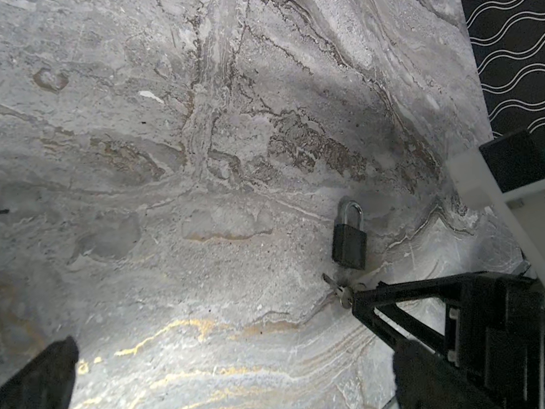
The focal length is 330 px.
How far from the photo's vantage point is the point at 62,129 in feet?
0.484

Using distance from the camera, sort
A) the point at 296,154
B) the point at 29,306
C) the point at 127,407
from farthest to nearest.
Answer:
1. the point at 296,154
2. the point at 127,407
3. the point at 29,306

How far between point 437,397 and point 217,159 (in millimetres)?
158

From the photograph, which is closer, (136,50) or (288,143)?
(136,50)

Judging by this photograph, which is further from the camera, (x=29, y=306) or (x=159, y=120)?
(x=159, y=120)

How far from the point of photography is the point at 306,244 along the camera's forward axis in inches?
10.02

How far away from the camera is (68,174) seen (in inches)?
5.83

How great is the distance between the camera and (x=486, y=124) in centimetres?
55.8

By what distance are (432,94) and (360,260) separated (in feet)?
0.887

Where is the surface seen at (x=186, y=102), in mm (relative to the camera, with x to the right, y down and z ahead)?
(-53, -59, 195)

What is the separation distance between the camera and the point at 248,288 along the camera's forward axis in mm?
215

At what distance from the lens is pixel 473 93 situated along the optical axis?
1.771 ft

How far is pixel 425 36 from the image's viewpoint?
45.3cm

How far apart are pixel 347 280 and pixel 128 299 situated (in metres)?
0.177

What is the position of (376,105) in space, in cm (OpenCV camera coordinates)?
(10.5, -9.7, 34.6)

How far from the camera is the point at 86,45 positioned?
15.7 cm

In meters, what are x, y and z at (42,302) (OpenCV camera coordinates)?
(-0.100, 0.040, 0.138)

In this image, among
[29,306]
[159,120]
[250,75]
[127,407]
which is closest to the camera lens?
[29,306]

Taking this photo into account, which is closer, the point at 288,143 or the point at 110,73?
the point at 110,73

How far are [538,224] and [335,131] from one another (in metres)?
0.147

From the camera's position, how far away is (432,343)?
0.831 ft

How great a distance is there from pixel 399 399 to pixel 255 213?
137 mm

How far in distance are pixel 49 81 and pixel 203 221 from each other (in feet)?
0.343
